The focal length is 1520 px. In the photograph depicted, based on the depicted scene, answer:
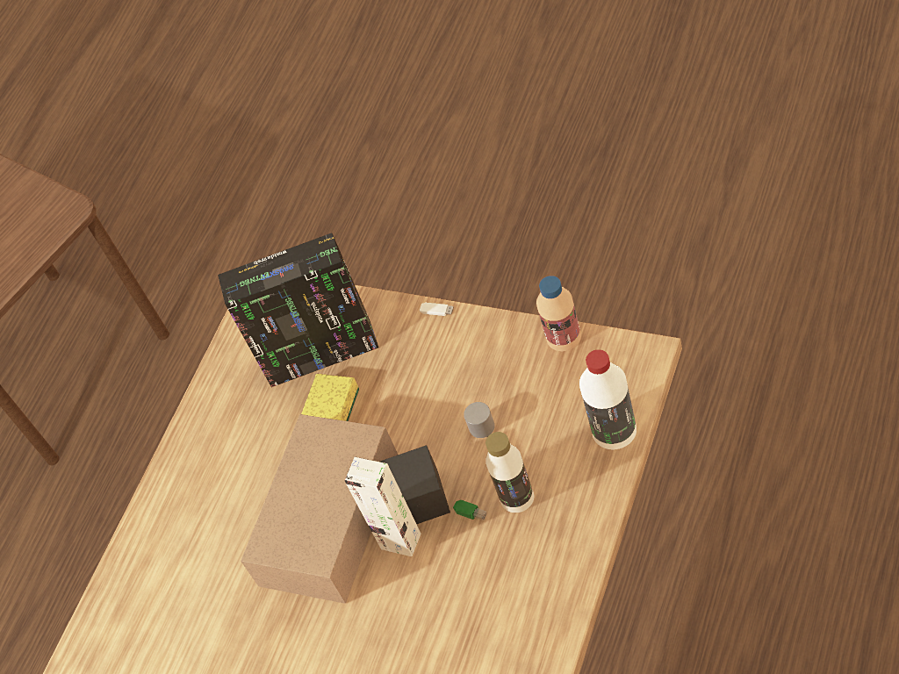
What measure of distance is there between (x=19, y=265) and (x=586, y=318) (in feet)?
3.910

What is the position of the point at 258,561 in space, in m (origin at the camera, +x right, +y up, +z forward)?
(-0.251, -0.295, 1.998)

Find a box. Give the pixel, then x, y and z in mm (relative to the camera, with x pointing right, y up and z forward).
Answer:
(383, 505), at (-84, -215, 1932)

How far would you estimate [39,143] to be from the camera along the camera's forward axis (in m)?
3.988

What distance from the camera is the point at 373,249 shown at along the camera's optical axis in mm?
3530

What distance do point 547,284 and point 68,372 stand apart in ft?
5.735

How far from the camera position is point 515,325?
2.228m

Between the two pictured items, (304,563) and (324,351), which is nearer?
(304,563)

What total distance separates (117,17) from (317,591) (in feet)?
8.639

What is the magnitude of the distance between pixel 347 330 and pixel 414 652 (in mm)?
494

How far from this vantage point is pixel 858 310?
3153mm

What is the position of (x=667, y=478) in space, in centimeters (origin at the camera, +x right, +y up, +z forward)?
(43.3, -28.2, 302.0)

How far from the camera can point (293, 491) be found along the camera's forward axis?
2.049 meters

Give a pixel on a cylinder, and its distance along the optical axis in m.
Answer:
(479,419), 2.100 m

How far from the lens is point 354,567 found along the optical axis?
6.675 feet

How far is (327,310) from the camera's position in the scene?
2159 mm

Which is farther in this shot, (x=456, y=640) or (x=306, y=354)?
(x=306, y=354)

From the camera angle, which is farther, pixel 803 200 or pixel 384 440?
pixel 803 200

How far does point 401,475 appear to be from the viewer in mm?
2040
